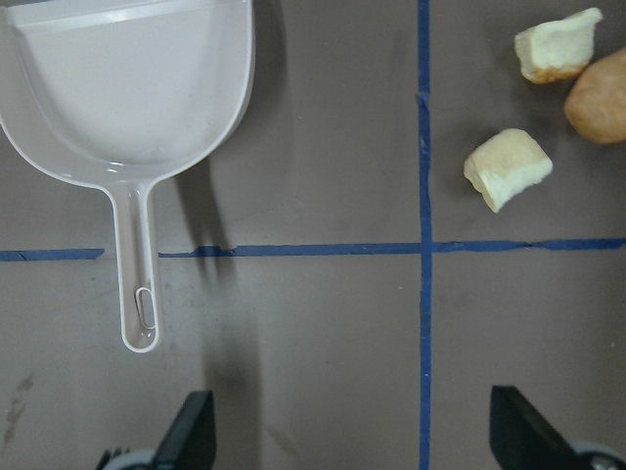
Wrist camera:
**how much distance between gripper fingers and the dustpan handle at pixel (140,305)**
Approximately 9.5 in.

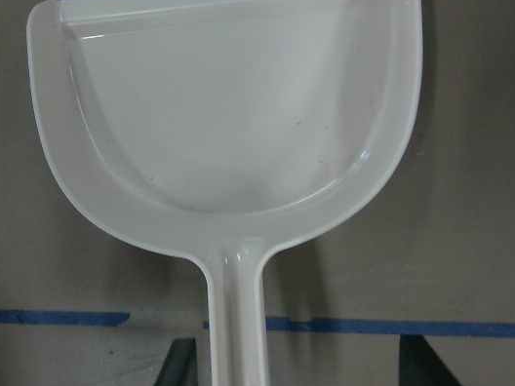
**how much distance between gripper fingers and the dustpan handle**
Approximately 3.7 in.

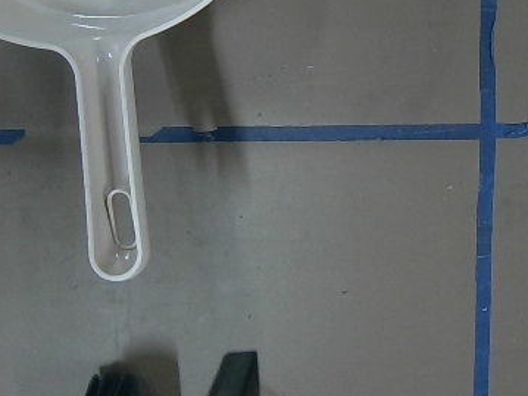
**how much distance between gripper fingers and the dustpan handle**
Approximately 9.9 in.

